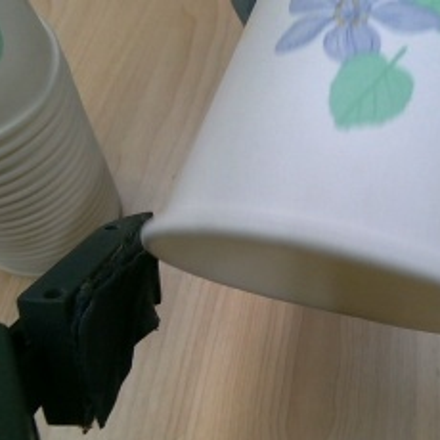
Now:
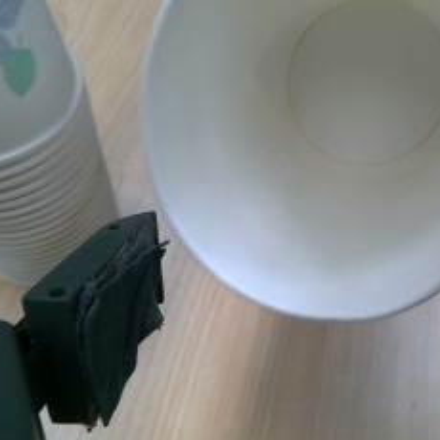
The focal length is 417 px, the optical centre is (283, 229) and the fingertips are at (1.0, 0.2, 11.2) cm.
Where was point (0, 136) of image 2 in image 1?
out of view
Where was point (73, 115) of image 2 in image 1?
[53, 90]
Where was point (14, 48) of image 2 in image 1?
out of view
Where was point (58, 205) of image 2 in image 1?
[50, 190]
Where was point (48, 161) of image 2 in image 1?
[30, 143]
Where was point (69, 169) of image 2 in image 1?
[57, 150]
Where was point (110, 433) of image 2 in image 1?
[127, 418]
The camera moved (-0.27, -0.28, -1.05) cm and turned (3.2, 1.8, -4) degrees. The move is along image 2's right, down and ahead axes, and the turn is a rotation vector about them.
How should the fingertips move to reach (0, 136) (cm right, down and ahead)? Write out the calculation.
Match in image 1: out of view, so can't triangulate
Estimated depth ≈ 12.7 cm
Right of the camera = (x - centre x) × depth / focal length = (0 - 283) × 12.7 / 417 = -8.6 cm
Down from the camera = (y - centre y) × depth / focal length = (136 - 229) × 12.7 / 417 = -2.8 cm
From the fingertips = (right, down, depth) - fingertips = (-8.6, -2.8, 12.7) - (1.0, 0.2, 11.2) = (-9.6, -3.0, 1.5) cm
Would closing now pinch that exact spot? no
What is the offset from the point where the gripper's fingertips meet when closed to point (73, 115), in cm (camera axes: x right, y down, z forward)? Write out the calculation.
Match in image 1: (53, 90)
Lens distortion: small
With the camera's turn undone = (53, 90) rotated by (-3.2, -1.8, 4) degrees = (50, 97)
Disparity in x = 50 - 73 = -23 px
Pixels from centre = 50 - 283 = -233 px
Depth = (focal length × move right - pixels from centre × move ahead) / disparity = (417 × (-0.27) - (-233) × (-1.05)) / (-23) = (-112.59 - 244.65) / (-23) = -357.24 / (-23) = 15.5 cm
Right of the camera = (x - centre x) × depth / focal length = (73 - 283) × 15.5 / 417 = -7.8 cm
Down from the camera = (y - centre y) × depth / focal length = (115 - 229) × 15.5 / 417 = -4.2 cm
From the fingertips = (right, down, depth) - fingertips = (-7.8, -4.2, 15.5) - (1.0, 0.2, 11.2) = (-8.8, -4.4, 4.3) cm
Would closing now pinch that exact spot? no
